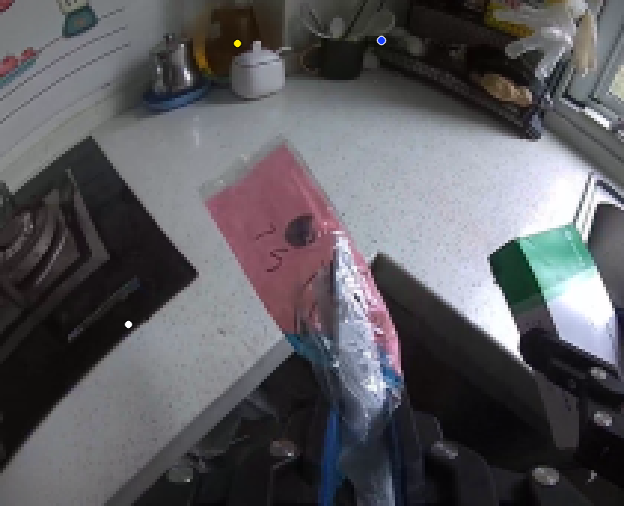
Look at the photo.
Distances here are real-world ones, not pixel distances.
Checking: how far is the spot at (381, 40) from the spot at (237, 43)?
11.4 inches
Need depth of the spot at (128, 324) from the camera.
9.8 inches
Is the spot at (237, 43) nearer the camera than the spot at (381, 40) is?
yes
